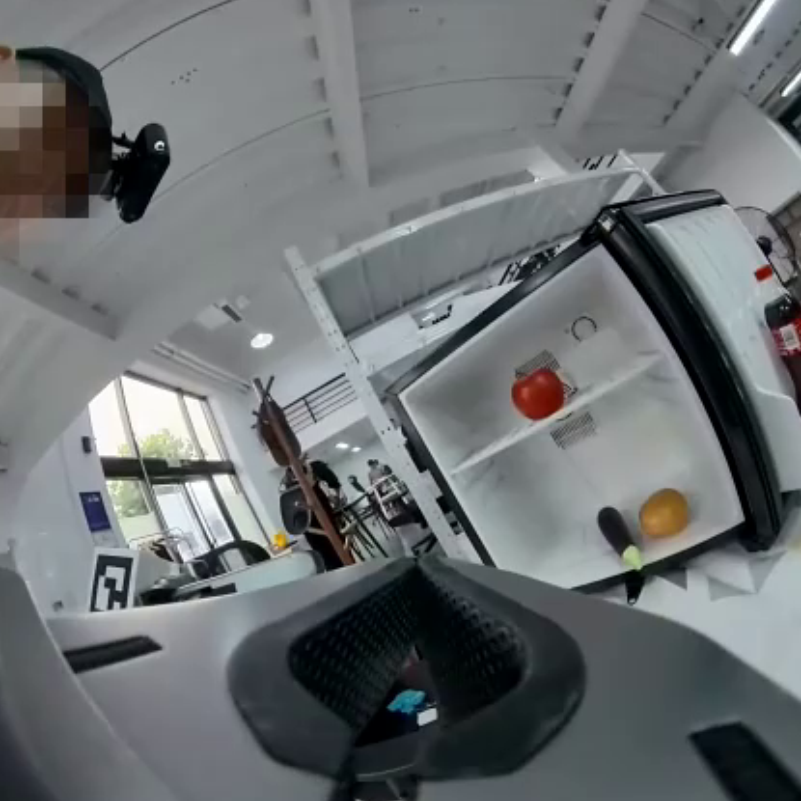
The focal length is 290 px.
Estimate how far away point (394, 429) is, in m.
0.844
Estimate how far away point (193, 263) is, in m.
1.462
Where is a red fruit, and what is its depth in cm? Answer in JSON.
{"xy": [539, 392], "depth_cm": 40.2}
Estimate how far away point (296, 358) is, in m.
6.351
